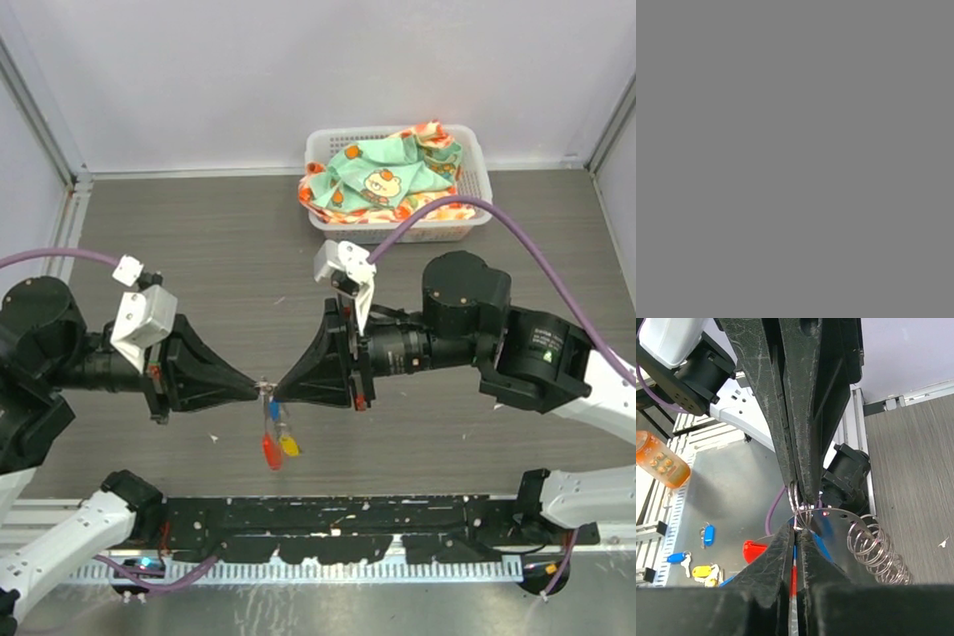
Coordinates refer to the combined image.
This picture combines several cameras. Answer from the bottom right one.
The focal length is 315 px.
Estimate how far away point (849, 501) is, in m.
0.486
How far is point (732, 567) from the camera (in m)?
0.634
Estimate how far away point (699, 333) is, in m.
0.346
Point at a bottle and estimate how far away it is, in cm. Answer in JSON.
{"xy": [650, 456], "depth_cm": 71.6}
